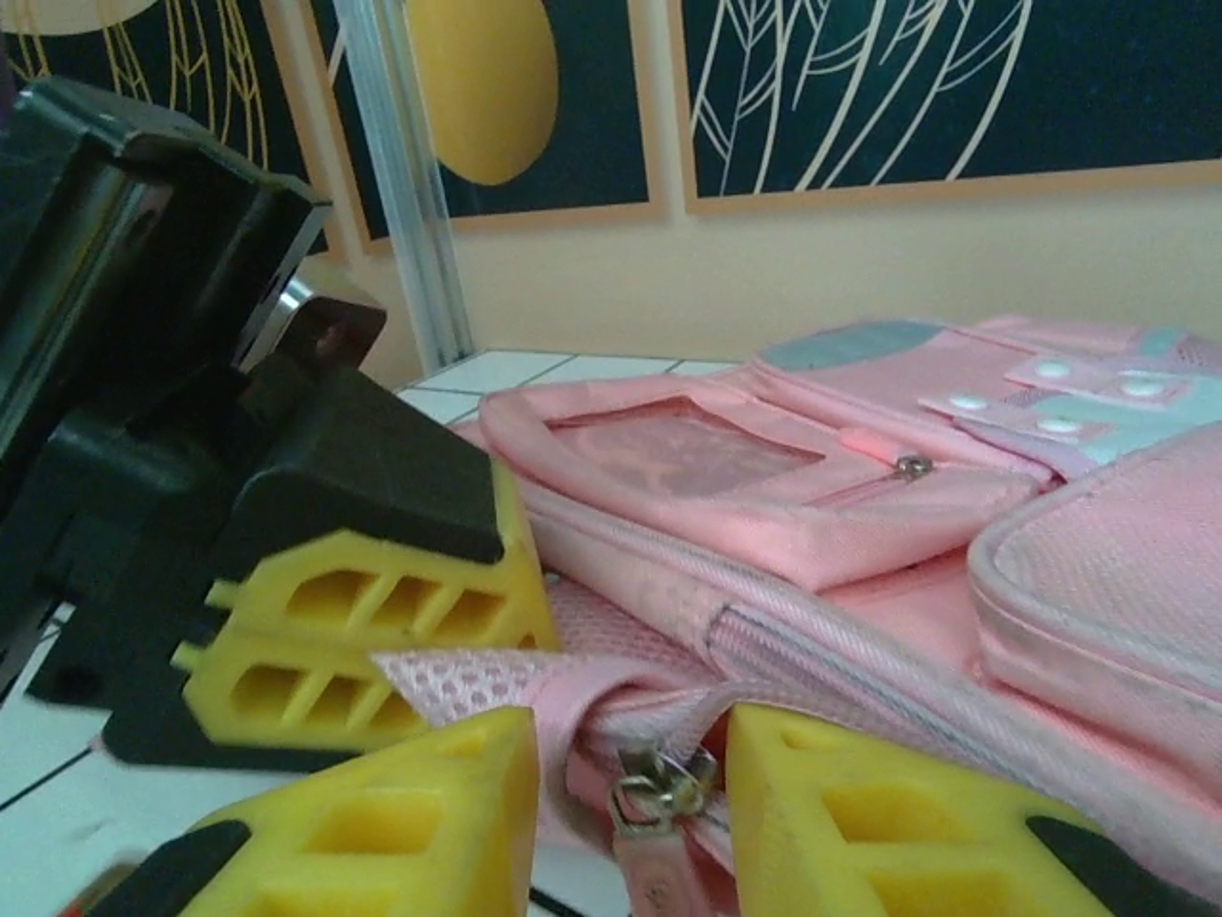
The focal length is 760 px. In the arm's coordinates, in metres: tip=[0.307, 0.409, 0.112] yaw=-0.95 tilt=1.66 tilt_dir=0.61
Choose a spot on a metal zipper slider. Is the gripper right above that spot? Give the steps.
Metal zipper slider: at (663, 791)
Spot straight below the gripper: (638, 805)
Error right in the picture: about 0.004 m
Error up in the picture: about 0.002 m
Picture right, in the arm's axes = (cos(yaw), sin(yaw)) = (cos(-0.95), sin(-0.95)) = (0.582, -0.813)
Picture up, in the arm's axes = (-sin(yaw), cos(yaw)) = (0.813, 0.582)
Move = error right * picture right + error up * picture up = 0.004 * (0.582, -0.813) + 0.002 * (0.813, 0.582) = (0.004, -0.002) m
Goal = tip + move = (0.307, 0.409) + (0.004, -0.002) = (0.311, 0.407) m
Distance to move = sqrt(0.004^2 + (-0.002)^2) = 0.004 m
Lined up (within 0.02 m)? 0.004 < 0.02, so yes
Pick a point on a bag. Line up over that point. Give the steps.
Bag: at (778, 514)
Spot straight below the gripper: (638, 805)
Error right in the picture: about 0.034 m
Error up in the picture: about 0.077 m
Picture right, in the arm's axes = (cos(yaw), sin(yaw)) = (cos(-0.95), sin(-0.95)) = (0.582, -0.813)
Picture up, in the arm's axes = (-sin(yaw), cos(yaw)) = (0.813, 0.582)
Move = error right * picture right + error up * picture up = 0.034 * (0.582, -0.813) + 0.077 * (0.813, 0.582) = (0.082, 0.017) m
Goal = tip + move = (0.307, 0.409) + (0.082, 0.017) = (0.389, 0.426) m
Distance to move = sqrt(0.082^2 + 0.017^2) = 0.084 m
Lined up before moving (within 0.02 m)? 0.084 >= 0.02, so no
